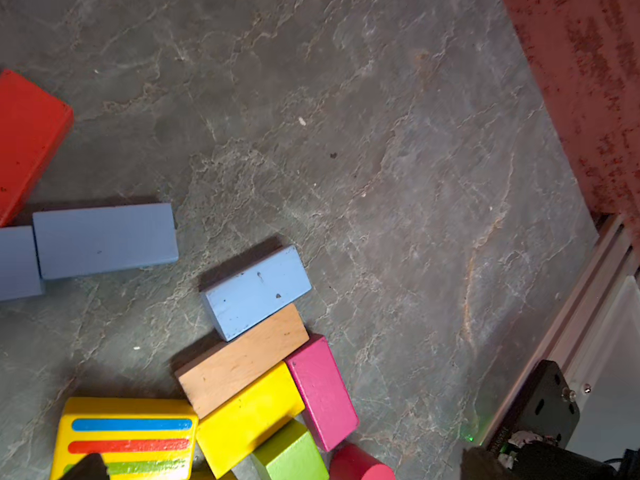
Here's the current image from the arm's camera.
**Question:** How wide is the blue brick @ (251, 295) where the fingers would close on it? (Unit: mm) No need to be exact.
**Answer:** Close to 28 millimeters.

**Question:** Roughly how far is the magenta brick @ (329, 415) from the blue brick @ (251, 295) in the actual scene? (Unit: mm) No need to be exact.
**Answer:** Around 85 millimeters.

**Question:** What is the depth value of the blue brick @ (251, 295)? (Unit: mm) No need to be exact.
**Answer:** Estimated at 200 millimeters.

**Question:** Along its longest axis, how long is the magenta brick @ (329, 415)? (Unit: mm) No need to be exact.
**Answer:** I'd say 60 millimeters.

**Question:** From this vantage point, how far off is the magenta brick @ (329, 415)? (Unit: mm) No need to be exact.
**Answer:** Roughly 217 millimeters from the viewpoint.

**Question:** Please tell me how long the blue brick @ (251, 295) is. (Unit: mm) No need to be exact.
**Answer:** around 61 millimeters

